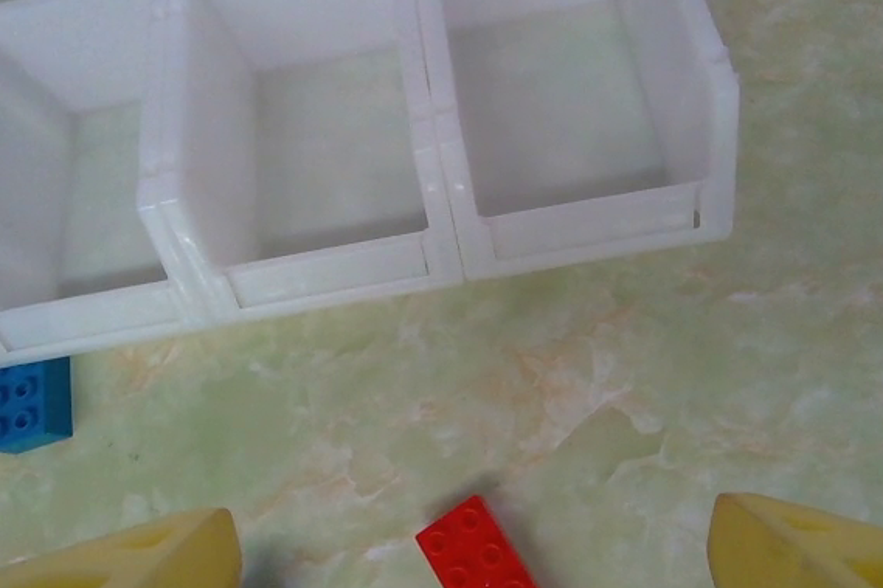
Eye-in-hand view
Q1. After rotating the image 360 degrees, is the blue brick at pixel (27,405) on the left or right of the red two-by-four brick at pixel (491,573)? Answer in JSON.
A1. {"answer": "left"}

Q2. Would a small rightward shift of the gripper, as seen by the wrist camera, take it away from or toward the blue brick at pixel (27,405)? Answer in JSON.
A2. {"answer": "away from"}

